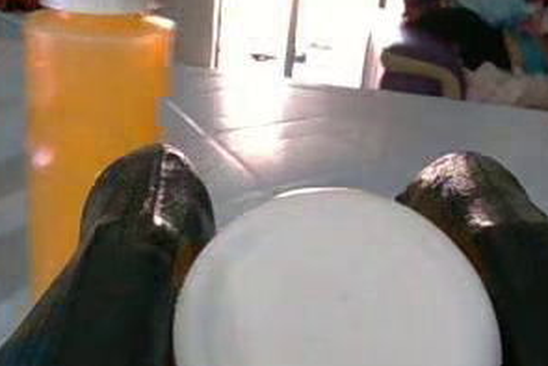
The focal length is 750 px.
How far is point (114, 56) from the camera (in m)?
0.24
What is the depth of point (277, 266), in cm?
6.9
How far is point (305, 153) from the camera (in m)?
0.58
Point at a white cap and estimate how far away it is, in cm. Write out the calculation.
Pixel: (335, 350)
Endpoints: (177, 361), (500, 361)
Size in the image = 500 - 177 = 323 px
Actual size ~ 2.7 cm
Depth = focal length * actual size / size in the image = 750 * 2.7 / 323 = 6.3 cm
